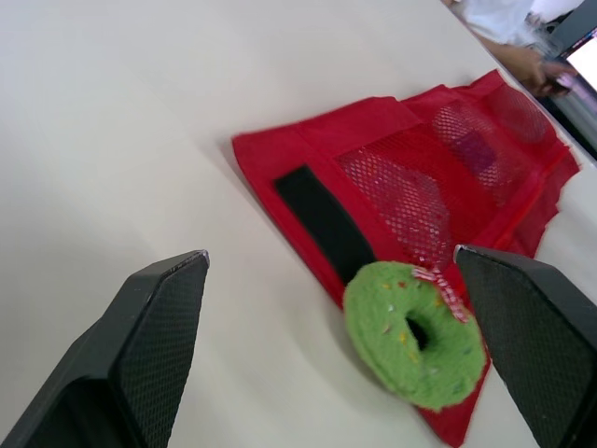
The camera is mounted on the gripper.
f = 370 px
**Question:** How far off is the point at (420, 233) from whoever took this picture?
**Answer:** about 0.220 metres

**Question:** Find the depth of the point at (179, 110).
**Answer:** about 0.181 metres

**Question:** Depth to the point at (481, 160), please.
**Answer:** about 0.304 metres

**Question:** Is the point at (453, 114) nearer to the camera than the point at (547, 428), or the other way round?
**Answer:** the point at (547, 428)

